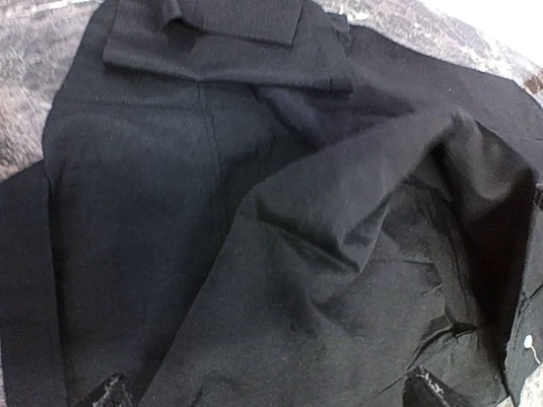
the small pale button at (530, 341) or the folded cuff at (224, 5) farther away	The small pale button.
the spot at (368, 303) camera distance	20.7 centimeters.
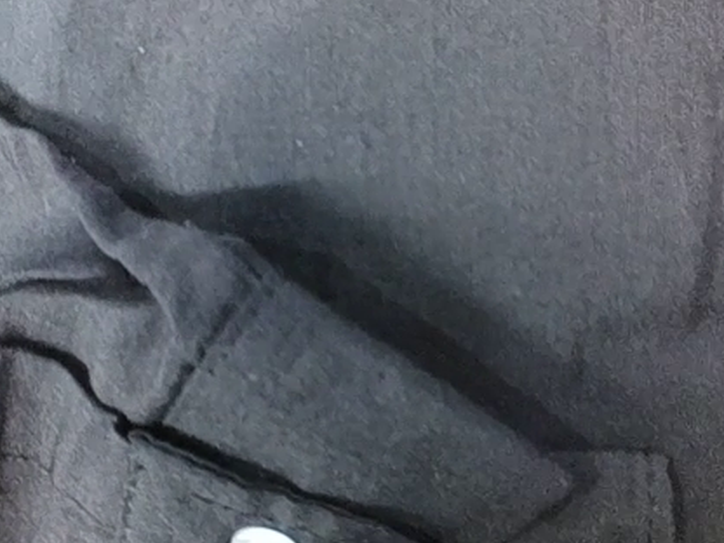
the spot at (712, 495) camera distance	8.1 centimeters.
